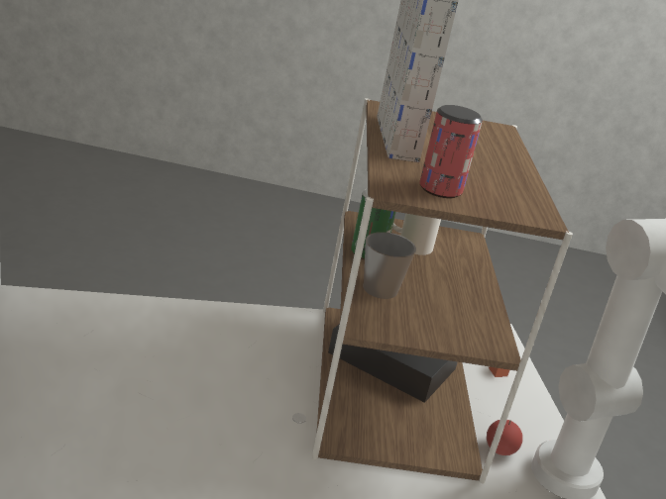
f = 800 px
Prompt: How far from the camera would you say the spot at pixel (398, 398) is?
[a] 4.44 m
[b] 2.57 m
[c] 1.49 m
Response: [c] 1.49 m

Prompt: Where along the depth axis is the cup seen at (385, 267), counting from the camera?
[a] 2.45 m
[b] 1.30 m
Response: [b] 1.30 m

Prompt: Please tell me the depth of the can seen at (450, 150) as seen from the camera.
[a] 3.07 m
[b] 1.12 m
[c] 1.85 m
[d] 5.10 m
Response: [b] 1.12 m

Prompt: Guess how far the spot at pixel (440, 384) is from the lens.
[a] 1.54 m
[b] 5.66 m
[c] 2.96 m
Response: [a] 1.54 m

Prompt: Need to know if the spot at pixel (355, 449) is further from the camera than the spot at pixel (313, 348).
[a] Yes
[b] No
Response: [b] No

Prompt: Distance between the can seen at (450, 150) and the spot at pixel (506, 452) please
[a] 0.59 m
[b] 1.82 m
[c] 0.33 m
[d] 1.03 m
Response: [a] 0.59 m

